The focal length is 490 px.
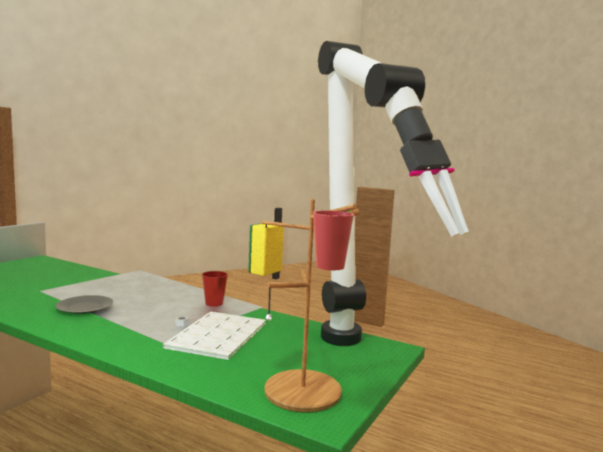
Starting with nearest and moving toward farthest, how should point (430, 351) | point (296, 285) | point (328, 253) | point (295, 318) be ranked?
point (328, 253), point (296, 285), point (295, 318), point (430, 351)

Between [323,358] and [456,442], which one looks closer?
[323,358]

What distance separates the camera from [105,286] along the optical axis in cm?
162.9

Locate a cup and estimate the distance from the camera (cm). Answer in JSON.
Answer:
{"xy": [332, 238], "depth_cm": 81.8}

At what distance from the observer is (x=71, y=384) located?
85.87 inches

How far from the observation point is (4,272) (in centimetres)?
174.0

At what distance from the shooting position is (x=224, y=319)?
1.350 meters

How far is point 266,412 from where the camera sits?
3.004 feet

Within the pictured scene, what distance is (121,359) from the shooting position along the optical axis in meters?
1.103

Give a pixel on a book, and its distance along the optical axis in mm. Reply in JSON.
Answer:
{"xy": [215, 335], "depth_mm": 1237}

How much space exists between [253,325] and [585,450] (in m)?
1.462

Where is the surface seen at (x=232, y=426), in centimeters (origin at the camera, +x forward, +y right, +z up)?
(191.8, -27.0, -78.7)

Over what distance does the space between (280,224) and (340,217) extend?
6.89 inches

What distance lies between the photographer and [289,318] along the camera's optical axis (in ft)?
4.649

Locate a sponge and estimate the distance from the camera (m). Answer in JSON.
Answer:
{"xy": [265, 249], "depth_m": 0.965}

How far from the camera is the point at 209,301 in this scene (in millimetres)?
1481

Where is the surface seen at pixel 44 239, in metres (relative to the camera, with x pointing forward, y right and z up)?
(2.007, -1.053, -0.054)

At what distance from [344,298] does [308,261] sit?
0.312 meters

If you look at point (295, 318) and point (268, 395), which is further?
point (295, 318)

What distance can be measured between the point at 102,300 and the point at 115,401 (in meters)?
0.809
